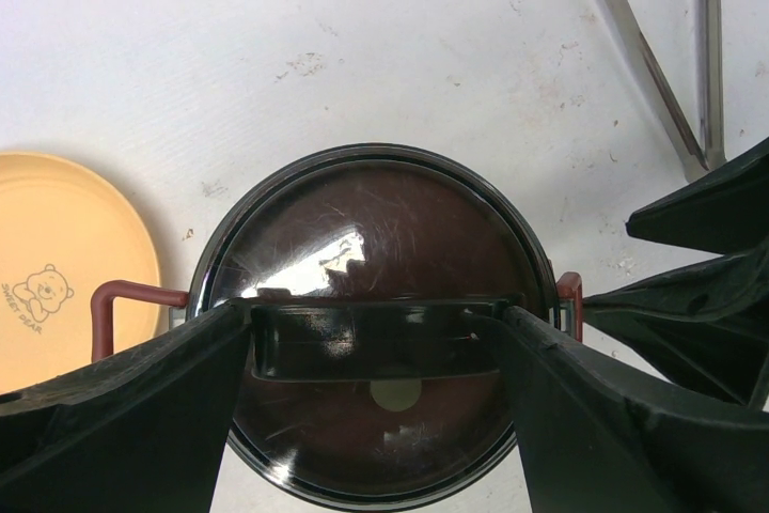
> Mirror this picture across its vertical midline: is the yellow plate located at (x=42, y=232) now right or left of centre?
right
> To get the yellow plate located at (x=42, y=232) more centred, should the arm rotate the camera a bit left?
yes
